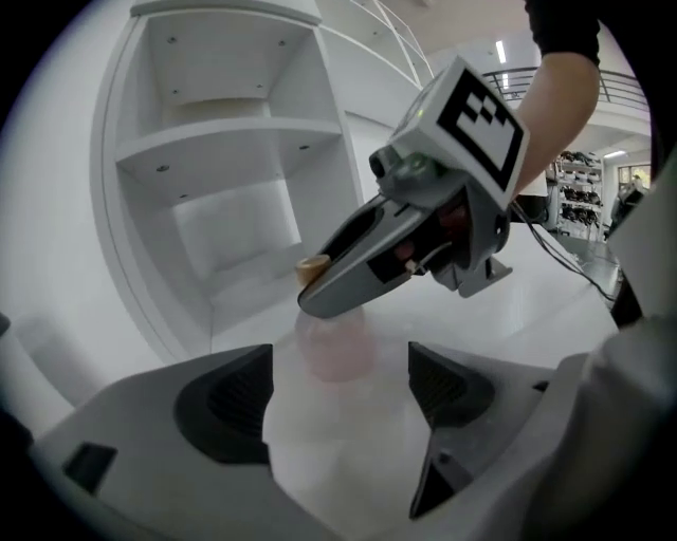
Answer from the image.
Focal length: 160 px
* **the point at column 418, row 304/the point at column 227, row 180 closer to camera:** The point at column 418, row 304.
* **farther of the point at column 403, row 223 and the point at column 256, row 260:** The point at column 256, row 260.
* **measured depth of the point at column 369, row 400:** 4 inches.
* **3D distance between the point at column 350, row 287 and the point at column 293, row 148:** 9 inches.
